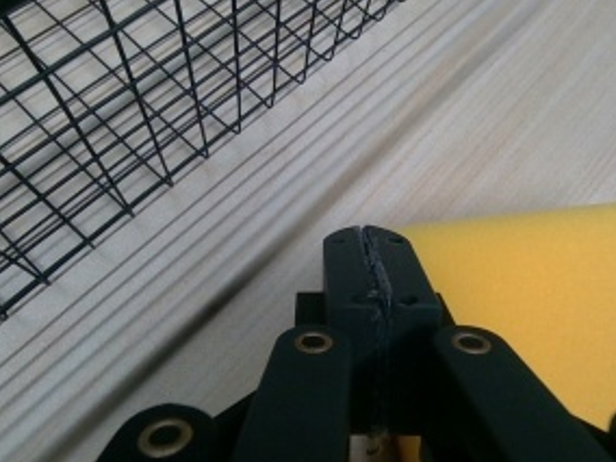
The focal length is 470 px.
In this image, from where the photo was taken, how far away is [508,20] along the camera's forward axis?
17.4 cm

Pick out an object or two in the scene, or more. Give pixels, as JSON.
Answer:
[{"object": "sponge", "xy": [556, 309]}, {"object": "basket", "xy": [79, 137]}]

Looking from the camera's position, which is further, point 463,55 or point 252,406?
point 463,55

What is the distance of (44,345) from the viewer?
0.398ft

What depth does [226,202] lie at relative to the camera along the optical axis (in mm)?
139

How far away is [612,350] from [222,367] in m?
0.094

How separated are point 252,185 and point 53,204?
0.056m

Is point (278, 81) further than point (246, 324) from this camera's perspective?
Yes

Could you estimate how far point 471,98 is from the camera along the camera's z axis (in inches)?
6.32

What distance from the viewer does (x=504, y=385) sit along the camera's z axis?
0.198ft

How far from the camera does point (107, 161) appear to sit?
0.457ft

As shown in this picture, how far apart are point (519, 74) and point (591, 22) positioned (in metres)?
0.044

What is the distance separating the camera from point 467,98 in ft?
0.526

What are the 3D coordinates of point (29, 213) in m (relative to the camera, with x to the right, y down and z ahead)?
(-0.077, -0.005, 0.131)

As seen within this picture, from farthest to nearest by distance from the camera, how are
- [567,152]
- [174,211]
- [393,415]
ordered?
[567,152] > [174,211] > [393,415]

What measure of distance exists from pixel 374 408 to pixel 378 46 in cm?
12.8

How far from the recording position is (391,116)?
155 mm

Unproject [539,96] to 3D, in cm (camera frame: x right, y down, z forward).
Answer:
(8.2, -4.8, 16.4)
